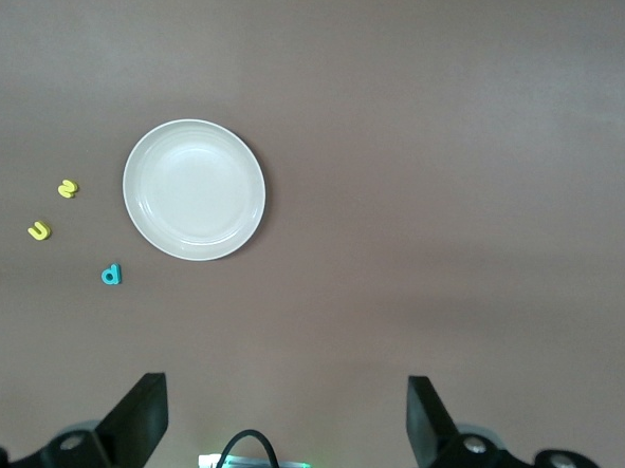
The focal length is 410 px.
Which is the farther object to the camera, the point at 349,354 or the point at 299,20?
the point at 349,354

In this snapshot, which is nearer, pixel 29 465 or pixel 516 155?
pixel 29 465

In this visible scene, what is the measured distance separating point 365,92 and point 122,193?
380mm

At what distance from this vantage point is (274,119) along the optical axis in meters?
0.58

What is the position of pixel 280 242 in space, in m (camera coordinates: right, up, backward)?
(-0.047, -0.013, -0.617)

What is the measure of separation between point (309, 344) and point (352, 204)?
0.777 feet

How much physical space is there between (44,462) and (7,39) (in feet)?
2.13

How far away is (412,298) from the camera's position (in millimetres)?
636

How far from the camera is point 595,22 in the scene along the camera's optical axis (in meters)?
0.54

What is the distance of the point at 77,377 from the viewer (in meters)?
0.67

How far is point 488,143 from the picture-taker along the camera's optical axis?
0.58 m

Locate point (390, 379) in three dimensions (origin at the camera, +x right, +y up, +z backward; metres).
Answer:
(0.129, -0.241, -0.670)

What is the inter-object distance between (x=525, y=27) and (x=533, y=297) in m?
0.39

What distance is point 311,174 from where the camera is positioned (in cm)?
59.4

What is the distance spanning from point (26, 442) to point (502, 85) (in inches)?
37.49

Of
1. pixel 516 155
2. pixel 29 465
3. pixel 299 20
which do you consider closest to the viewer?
pixel 29 465

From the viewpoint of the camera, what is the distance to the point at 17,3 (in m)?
0.54

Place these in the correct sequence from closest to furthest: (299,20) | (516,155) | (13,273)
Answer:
(299,20) → (516,155) → (13,273)

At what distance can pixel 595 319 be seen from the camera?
2.113 feet

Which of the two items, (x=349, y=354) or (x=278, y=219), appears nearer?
(x=278, y=219)

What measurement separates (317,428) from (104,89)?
62.2 centimetres

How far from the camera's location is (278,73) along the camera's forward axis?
0.56 metres

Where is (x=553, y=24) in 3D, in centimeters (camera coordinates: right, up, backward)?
(32.6, 28.3, -54.5)
